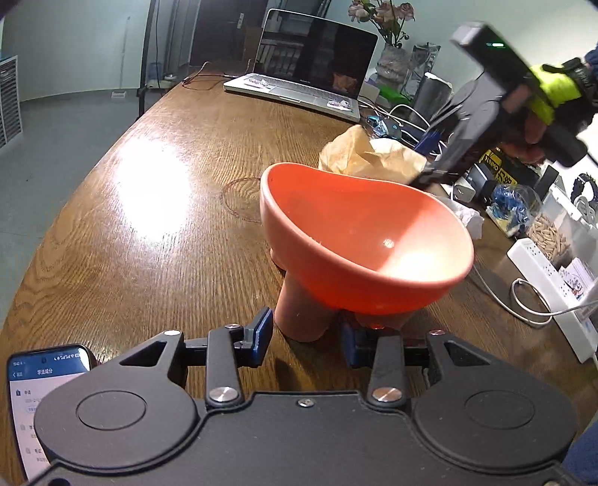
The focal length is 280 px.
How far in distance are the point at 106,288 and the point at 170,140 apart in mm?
231

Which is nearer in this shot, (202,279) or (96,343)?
(96,343)

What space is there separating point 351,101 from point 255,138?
0.408m

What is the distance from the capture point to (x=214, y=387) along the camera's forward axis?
0.209ft

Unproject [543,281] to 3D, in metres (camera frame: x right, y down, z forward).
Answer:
(0.319, 0.047, 0.272)

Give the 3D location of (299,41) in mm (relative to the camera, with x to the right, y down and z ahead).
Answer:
(-19, -557, 607)

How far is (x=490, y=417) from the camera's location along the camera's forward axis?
0.045 m

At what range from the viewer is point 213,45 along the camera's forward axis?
10.178 ft

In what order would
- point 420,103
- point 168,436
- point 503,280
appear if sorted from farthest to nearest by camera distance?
point 420,103
point 503,280
point 168,436

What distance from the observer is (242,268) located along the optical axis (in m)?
0.198

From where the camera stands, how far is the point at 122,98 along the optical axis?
2205 mm

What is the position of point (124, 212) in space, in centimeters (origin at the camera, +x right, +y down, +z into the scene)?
(-15.8, -3.0, 20.3)

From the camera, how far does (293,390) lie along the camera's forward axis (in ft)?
0.468

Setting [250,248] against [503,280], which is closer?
[250,248]

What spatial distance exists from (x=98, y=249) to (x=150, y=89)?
3352mm

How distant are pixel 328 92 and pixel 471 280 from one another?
1.993 ft

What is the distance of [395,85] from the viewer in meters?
0.852

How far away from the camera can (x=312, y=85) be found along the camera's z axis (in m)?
0.683

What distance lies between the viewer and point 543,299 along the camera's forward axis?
10.60 inches

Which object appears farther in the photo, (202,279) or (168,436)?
(202,279)

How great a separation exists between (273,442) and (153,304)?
143mm

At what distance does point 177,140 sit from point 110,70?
3347 millimetres

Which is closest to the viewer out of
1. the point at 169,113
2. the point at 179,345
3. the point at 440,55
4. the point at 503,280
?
the point at 179,345
